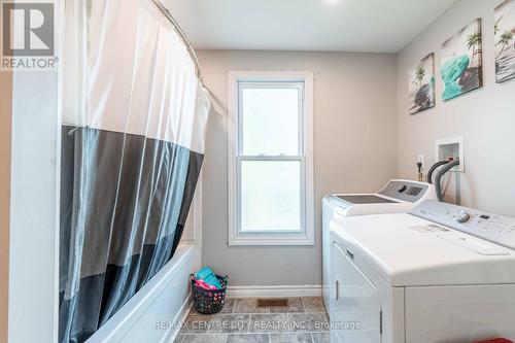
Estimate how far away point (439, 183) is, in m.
1.598
